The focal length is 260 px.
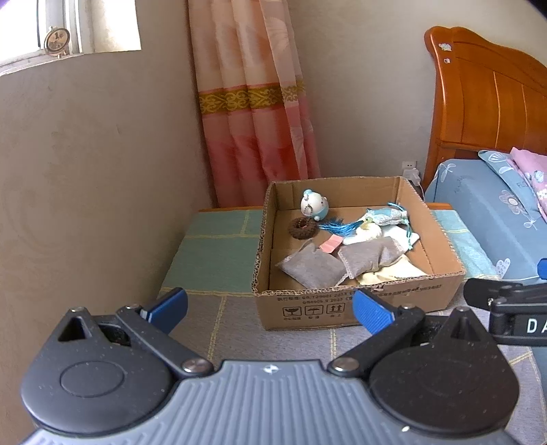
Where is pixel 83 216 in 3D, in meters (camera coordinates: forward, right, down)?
(0.238, -0.217, -0.016)

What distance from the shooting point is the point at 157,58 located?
0.39 meters

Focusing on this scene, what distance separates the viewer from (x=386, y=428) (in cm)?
3.5

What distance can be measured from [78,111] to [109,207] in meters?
0.13

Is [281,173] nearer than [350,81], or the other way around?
[281,173]

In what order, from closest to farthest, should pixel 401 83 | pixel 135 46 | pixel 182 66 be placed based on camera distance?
pixel 135 46 < pixel 182 66 < pixel 401 83

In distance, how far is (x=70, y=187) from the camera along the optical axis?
0.22m

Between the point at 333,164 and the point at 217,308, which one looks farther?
the point at 333,164

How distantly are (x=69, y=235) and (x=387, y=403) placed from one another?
30.1 centimetres

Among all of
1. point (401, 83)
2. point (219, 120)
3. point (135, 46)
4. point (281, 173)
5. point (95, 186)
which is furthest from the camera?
point (401, 83)

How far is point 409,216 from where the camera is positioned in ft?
1.33

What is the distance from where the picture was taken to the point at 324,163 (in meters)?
1.14

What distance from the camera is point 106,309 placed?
262 mm

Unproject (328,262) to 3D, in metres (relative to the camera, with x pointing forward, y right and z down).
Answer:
(0.334, 0.077, 0.043)

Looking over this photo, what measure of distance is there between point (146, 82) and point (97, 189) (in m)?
0.23

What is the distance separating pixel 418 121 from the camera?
979 millimetres

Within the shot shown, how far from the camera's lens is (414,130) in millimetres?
1010

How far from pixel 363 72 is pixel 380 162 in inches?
17.59

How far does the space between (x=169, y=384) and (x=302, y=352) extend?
254 mm

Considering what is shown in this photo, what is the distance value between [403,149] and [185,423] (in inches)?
51.53

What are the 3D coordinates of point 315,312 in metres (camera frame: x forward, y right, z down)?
(0.271, 0.050, 0.091)

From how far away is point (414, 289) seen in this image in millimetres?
246

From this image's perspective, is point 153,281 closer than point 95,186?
No
